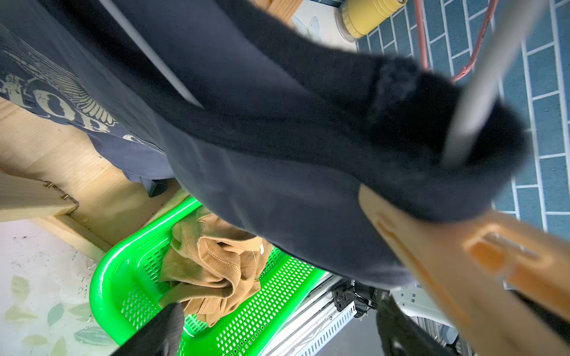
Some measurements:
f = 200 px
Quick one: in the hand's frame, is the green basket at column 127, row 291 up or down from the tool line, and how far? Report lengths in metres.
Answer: down by 0.159
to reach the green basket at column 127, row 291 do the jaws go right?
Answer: No
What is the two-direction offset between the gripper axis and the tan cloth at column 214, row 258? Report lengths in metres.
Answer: left by 0.097 and down by 0.135
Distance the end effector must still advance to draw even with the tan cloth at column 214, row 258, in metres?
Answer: 0.165
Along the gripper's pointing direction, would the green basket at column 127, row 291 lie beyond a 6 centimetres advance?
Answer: Yes
